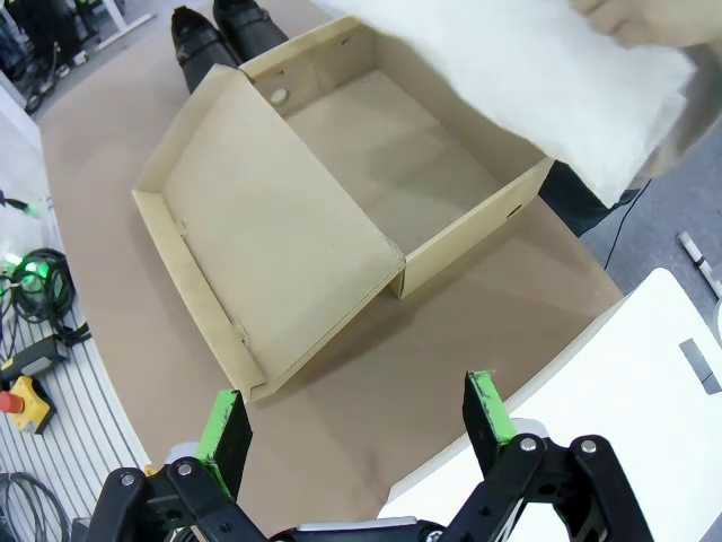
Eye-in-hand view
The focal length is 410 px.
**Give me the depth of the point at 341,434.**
418 mm

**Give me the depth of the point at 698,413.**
363 mm

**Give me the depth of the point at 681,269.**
1350 mm

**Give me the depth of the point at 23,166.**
1370 mm

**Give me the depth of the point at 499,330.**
446 mm

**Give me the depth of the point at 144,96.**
611 mm

